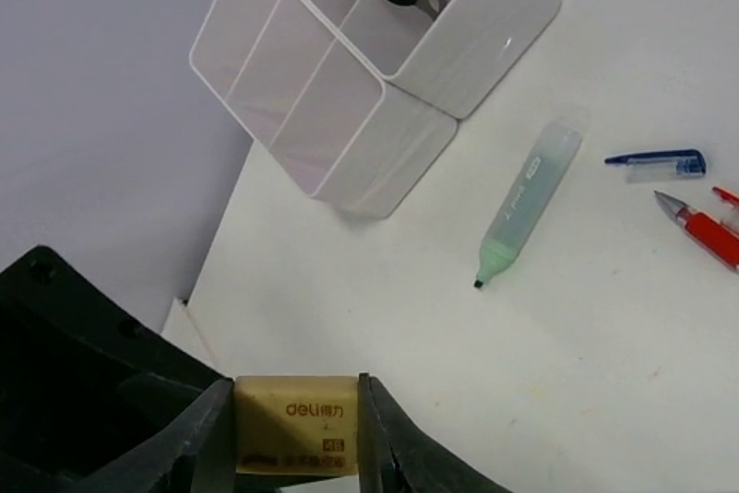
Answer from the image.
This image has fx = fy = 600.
A gripper closing on the pale green marker at column 551, row 155 needs an opening of about 0.02 meters.
The pale green marker at column 551, row 155 has a depth from the camera of 0.33 meters.
Lengthwise, the pale green marker at column 551, row 155 comes in at around 0.10 meters.
